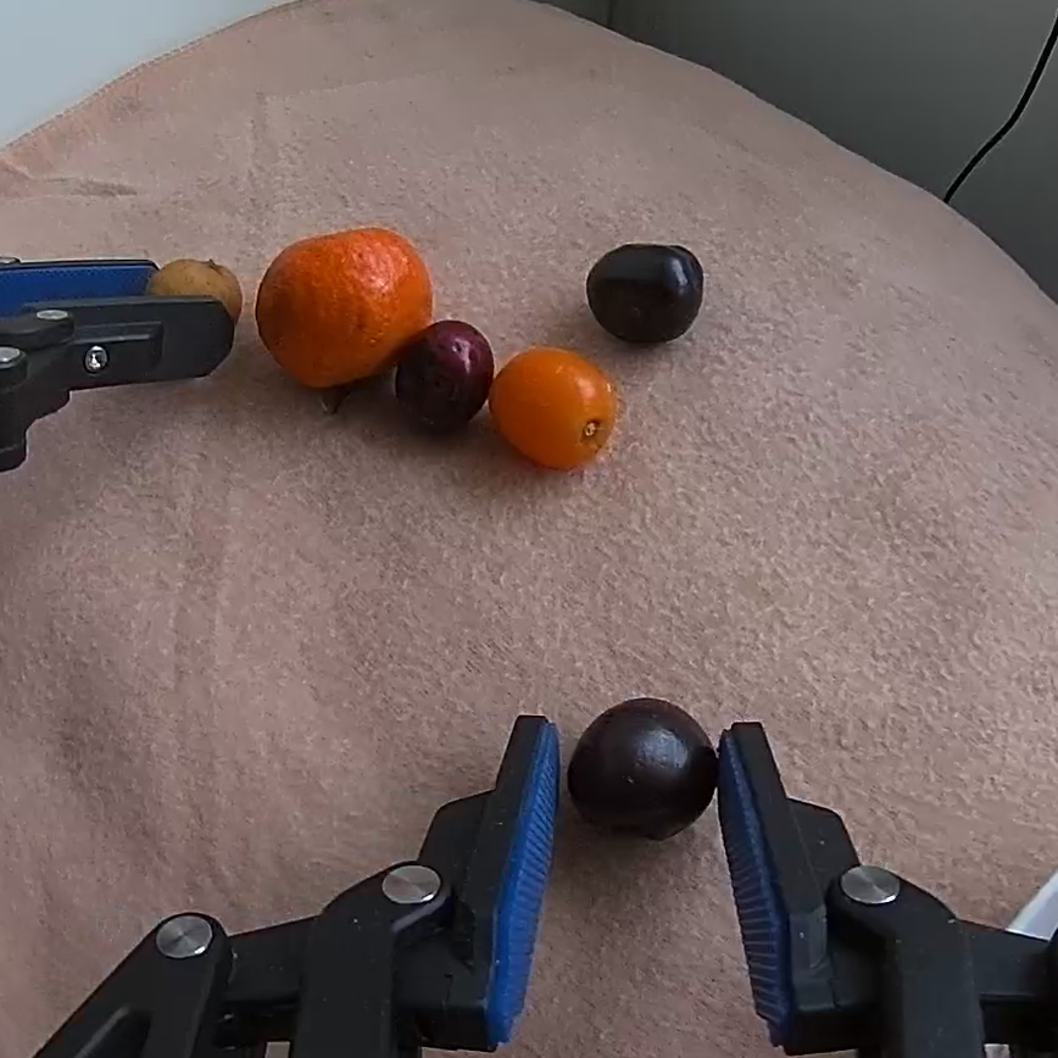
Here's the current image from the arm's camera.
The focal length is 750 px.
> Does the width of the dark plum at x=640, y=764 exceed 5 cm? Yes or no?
no
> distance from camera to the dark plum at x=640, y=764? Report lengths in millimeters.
about 116 mm
